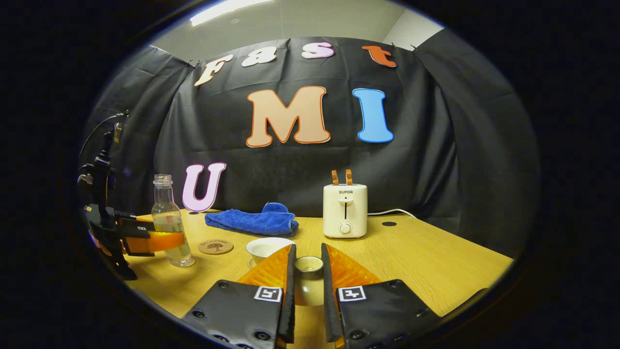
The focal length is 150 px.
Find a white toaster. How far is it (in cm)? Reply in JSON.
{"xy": [345, 198], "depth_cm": 41.5}
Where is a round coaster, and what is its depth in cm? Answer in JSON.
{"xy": [216, 246], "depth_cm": 31.4}
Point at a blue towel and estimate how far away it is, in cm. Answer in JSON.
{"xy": [270, 223], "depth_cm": 46.1}
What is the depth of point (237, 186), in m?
0.73
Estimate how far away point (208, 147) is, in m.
0.73
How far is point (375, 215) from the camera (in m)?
0.66
